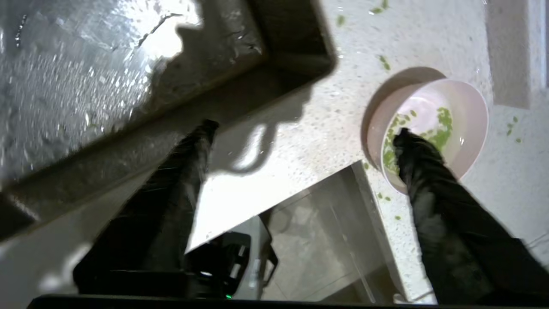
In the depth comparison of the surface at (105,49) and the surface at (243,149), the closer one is the surface at (243,149).
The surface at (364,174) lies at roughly 0.345 m from the camera.
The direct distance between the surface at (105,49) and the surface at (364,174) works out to 0.387 m.
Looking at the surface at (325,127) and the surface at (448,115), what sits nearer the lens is the surface at (325,127).
